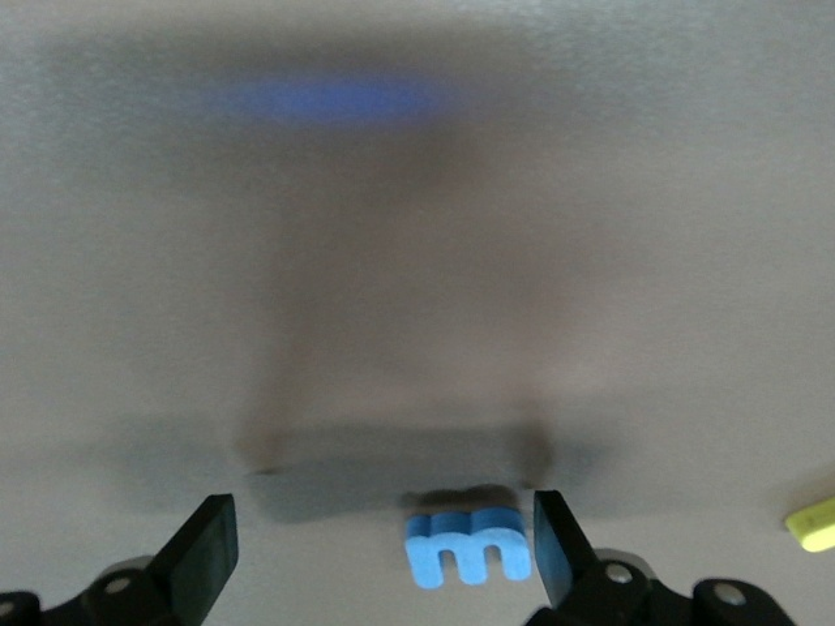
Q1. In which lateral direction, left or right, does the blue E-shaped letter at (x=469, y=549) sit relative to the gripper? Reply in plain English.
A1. With respect to the fingers, the blue E-shaped letter at (x=469, y=549) is located on the right.

